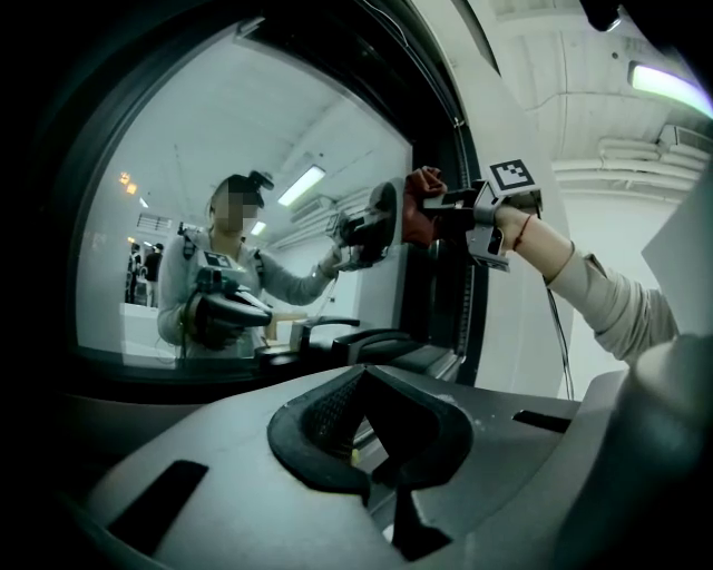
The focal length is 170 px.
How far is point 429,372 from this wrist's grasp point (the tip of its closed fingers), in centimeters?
18.4

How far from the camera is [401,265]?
50.8 centimetres

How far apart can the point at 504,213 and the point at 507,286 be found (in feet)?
0.894

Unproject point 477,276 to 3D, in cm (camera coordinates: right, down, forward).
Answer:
(29.0, -1.9, 37.1)

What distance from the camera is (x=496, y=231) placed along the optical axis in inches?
7.48

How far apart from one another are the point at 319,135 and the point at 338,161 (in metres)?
0.520

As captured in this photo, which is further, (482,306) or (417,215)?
(482,306)

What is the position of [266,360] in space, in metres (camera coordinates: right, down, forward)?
(-0.105, 0.086, 0.167)

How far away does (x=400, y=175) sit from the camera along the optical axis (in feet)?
1.811

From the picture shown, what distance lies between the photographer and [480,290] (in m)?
0.369

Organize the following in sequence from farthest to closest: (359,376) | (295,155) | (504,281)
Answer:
(295,155) → (504,281) → (359,376)

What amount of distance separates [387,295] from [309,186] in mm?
2156

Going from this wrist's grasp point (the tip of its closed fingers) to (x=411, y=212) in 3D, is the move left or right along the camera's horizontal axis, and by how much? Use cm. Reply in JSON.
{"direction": "right", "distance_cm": 8.3}

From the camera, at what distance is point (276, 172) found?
198.7 centimetres

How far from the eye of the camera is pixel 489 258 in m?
0.192

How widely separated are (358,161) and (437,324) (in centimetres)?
220.6

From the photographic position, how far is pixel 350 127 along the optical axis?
1359 millimetres

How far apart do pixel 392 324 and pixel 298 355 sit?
0.357 m

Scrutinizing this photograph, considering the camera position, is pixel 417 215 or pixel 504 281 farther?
pixel 504 281

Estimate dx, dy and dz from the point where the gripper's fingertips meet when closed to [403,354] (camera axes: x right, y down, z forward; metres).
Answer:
(0.076, 0.082, 0.196)

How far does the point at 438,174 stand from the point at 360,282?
47.4 centimetres

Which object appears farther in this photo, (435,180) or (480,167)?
(480,167)

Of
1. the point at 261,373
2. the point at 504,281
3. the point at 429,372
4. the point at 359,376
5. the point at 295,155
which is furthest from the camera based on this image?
the point at 295,155

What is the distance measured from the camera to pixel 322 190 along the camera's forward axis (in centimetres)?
250.2

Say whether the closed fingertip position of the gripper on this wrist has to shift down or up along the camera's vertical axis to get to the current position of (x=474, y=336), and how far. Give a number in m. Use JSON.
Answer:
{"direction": "down", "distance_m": 0.077}

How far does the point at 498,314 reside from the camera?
0.358 m

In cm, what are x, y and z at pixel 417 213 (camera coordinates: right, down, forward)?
(10.1, -12.7, 27.8)
